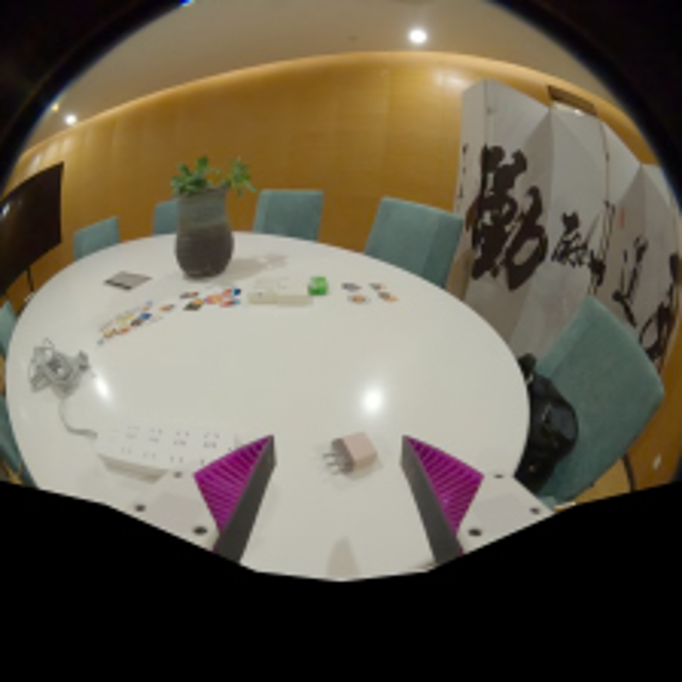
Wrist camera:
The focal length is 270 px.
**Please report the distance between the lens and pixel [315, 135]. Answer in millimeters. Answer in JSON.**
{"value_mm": 2139}

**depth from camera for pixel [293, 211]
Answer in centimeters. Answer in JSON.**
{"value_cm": 149.5}

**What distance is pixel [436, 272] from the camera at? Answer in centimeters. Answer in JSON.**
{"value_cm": 118.1}

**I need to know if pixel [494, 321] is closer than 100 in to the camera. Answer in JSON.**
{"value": true}

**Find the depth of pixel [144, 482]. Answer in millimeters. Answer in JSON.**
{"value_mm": 227}

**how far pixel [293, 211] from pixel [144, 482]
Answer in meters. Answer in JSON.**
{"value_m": 1.600}

